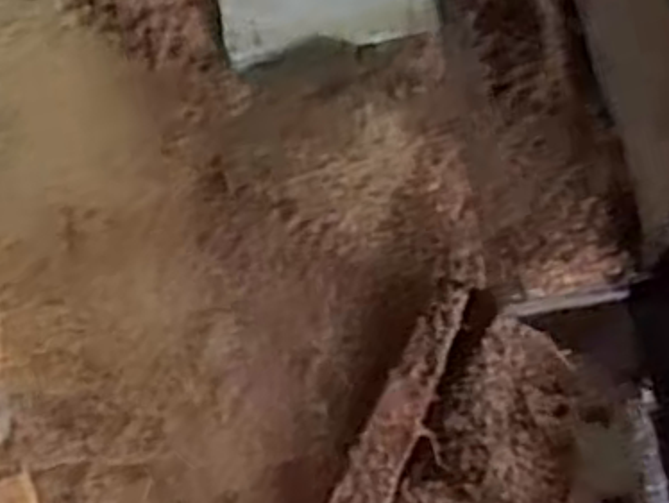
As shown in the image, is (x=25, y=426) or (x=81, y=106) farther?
(x=81, y=106)

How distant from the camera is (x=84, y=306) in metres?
1.50

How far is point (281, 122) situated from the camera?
61.02 inches

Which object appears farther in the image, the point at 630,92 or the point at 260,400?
the point at 260,400

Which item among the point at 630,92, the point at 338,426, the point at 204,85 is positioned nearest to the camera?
the point at 630,92

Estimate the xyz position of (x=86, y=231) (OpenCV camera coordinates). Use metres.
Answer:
(-0.333, -0.026, 1.540)

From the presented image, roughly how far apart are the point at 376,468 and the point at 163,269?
395 millimetres

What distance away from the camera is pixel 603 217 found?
1.933 feet

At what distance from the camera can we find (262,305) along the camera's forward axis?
1503 millimetres

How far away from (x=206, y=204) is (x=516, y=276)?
0.99 metres

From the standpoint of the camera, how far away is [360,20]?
1457 millimetres

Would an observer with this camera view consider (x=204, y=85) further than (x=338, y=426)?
Yes

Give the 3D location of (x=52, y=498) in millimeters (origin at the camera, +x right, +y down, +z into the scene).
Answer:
(-349, 306, 1410)

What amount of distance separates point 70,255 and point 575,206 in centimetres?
104.9

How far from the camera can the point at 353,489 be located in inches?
54.93

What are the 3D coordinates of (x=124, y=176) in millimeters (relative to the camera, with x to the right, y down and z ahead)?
(-286, -102, 1561)

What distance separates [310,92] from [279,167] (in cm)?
11.0

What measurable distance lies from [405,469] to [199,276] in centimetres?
38.2

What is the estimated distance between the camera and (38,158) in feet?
5.12

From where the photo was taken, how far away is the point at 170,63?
1589 mm

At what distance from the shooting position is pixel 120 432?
145.2 centimetres

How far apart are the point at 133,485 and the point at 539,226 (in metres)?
0.96

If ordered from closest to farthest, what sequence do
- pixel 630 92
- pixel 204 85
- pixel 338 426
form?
pixel 630 92
pixel 338 426
pixel 204 85
